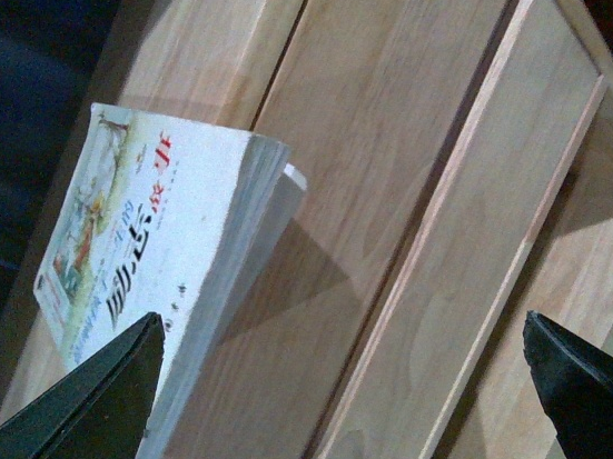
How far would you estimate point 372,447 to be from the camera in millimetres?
351

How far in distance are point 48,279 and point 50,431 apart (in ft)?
0.885

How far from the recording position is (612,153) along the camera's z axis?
541 mm

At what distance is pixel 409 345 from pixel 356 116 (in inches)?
7.37

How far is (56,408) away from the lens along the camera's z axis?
6.9 cm

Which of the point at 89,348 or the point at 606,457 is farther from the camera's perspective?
the point at 89,348

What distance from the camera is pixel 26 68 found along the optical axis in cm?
48.0

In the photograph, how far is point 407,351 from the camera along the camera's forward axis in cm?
33.8

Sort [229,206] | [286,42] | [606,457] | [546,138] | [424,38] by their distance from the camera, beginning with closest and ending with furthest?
[606,457] < [229,206] < [286,42] < [424,38] < [546,138]

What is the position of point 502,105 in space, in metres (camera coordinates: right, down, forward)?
(0.138, -0.088, 0.312)

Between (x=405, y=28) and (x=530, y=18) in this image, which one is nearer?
(x=405, y=28)

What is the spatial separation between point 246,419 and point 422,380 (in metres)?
0.169

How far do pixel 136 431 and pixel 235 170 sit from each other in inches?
3.51

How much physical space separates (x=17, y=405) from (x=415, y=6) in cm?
36.9

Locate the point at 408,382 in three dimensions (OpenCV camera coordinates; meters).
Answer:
(0.082, 0.123, 0.353)

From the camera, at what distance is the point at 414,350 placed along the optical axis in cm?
34.3

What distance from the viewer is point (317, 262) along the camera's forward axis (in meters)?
0.251

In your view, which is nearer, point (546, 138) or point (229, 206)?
point (229, 206)

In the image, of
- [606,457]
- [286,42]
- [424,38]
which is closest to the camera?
[606,457]

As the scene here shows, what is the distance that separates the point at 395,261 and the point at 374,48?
13.6cm

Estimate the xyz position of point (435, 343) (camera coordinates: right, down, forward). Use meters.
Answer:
(0.104, 0.093, 0.358)

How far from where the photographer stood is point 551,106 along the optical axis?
0.349 meters

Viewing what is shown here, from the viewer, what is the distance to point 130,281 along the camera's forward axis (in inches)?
7.84
